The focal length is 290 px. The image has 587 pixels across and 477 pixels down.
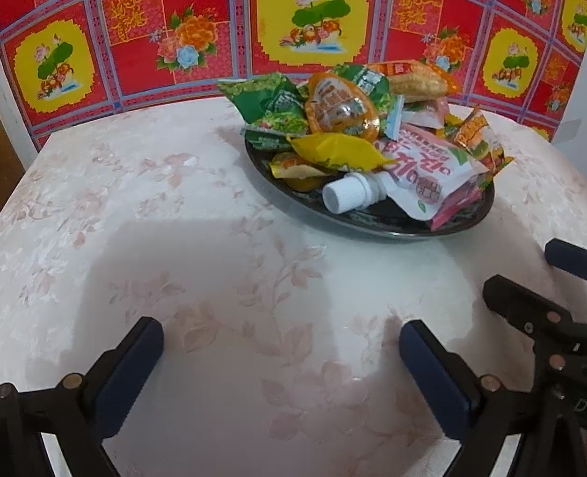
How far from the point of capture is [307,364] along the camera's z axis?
10.6 cm

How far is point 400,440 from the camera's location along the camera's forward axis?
0.085 m

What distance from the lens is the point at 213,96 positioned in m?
0.277

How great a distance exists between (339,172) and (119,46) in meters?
0.272

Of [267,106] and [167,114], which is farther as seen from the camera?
[167,114]

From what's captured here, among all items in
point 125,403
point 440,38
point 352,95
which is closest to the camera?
point 125,403

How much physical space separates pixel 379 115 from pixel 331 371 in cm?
12.8

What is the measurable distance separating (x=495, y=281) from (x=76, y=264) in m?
0.224

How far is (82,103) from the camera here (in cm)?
23.8

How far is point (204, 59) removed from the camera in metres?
0.242

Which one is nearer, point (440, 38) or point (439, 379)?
point (439, 379)

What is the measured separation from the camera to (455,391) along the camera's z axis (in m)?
0.062

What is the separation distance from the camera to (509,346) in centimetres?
10.7

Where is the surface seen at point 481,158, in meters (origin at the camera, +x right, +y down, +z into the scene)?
(0.124, -0.052, 0.152)

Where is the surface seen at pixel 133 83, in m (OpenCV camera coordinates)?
(-0.172, -0.170, 0.241)

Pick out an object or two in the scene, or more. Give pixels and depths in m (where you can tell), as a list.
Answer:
- white screw cap [348, 193]: 0.125 m
- snacks [369, 134]
- yellow packet [339, 151]: 0.122 m
- orange jelly cup [341, 109]: 0.136 m
- dark plate [386, 226]: 0.128 m
- desk [199, 247]: 0.140 m

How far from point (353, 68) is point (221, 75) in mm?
175

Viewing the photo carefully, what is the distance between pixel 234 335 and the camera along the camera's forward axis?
112mm
